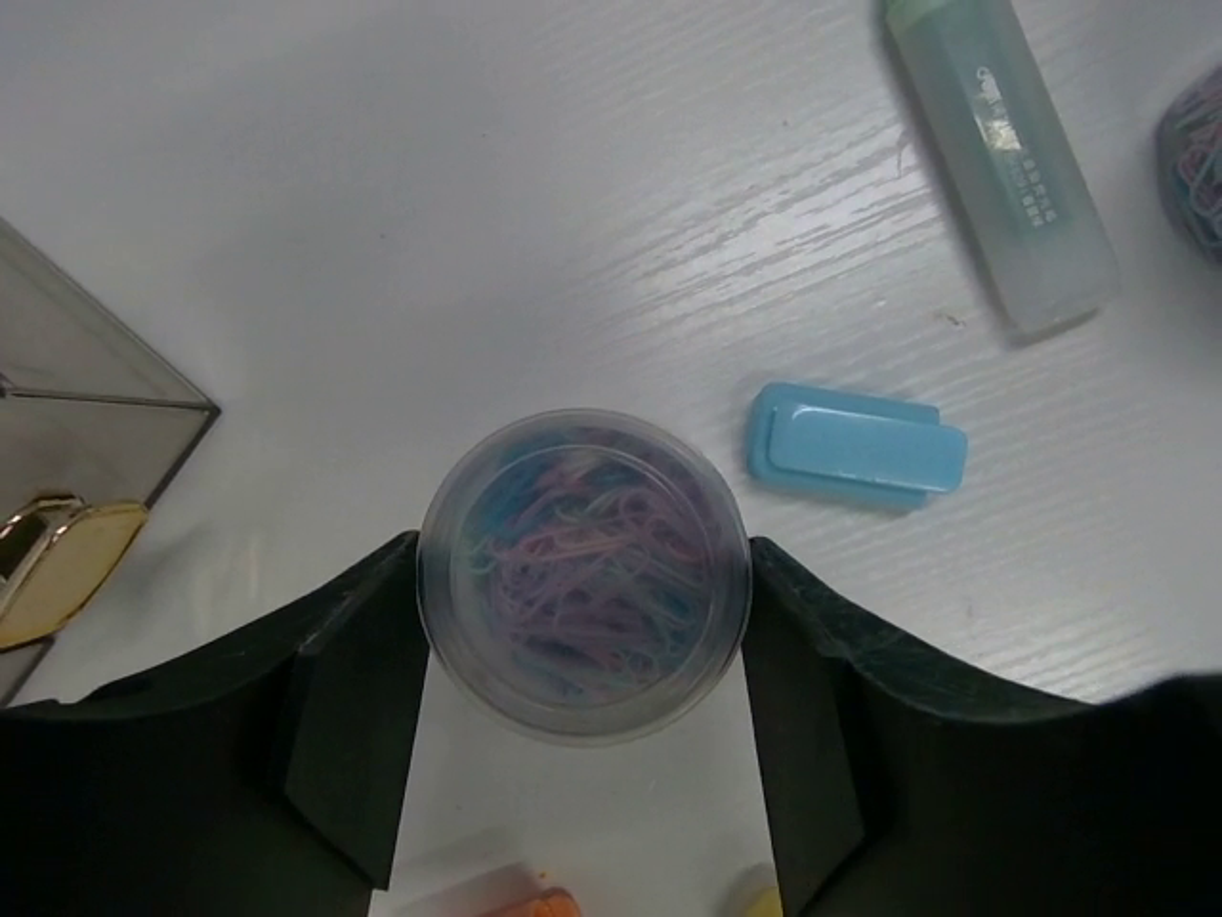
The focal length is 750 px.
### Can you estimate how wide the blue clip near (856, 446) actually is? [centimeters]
2.4 centimeters

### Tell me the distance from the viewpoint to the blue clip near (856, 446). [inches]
6.3 inches

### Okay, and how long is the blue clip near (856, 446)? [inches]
1.8 inches

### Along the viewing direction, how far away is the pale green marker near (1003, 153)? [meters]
0.160 meters

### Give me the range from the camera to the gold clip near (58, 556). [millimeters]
158 millimeters

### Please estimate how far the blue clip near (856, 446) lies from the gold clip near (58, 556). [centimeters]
17.2 centimeters

